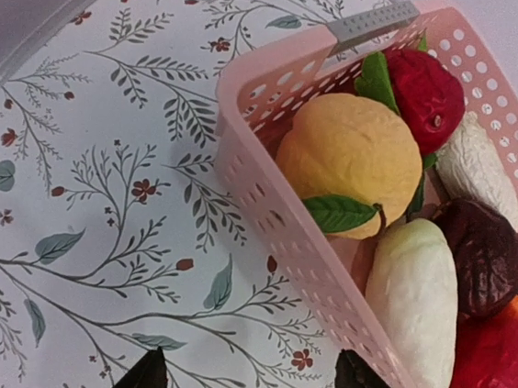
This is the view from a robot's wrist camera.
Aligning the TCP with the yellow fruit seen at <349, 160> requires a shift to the right.
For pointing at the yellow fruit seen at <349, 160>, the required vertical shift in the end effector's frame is up.
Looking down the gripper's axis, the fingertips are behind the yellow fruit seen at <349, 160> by 5.9 cm.
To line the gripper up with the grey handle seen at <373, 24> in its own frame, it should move 5.9 cm to the right and 11.3 cm up.
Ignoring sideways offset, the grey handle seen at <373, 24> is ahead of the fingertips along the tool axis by 9.1 cm.
